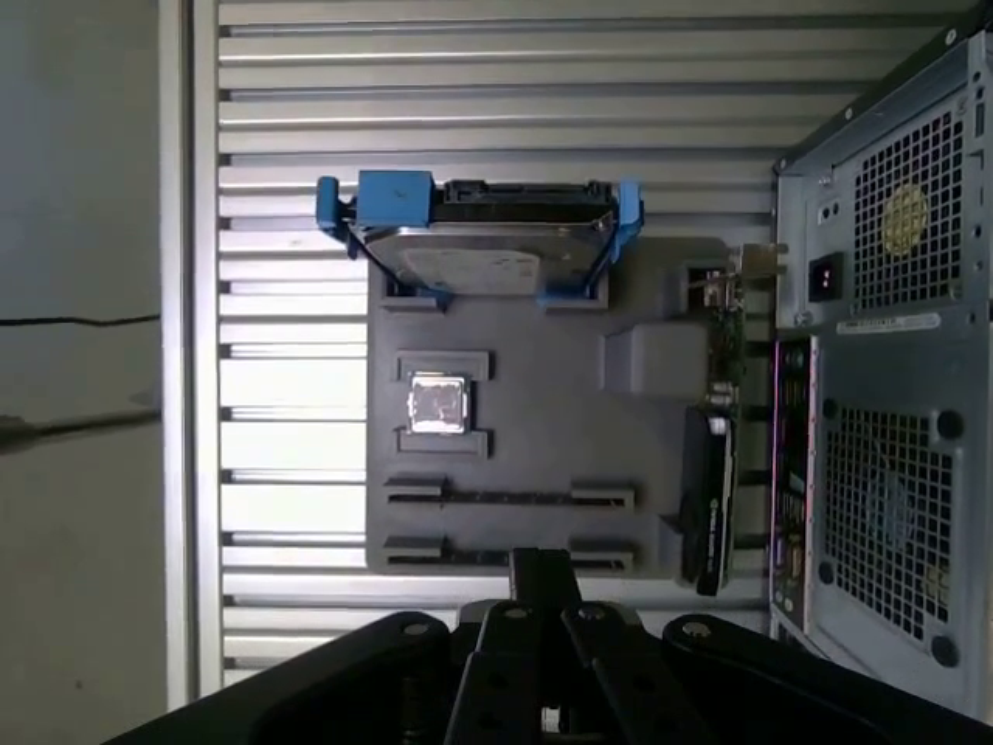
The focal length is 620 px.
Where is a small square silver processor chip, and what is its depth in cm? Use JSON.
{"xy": [439, 396], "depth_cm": 35.9}
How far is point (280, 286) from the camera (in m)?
0.38
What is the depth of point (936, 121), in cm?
24.7
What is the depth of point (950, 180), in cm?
23.8
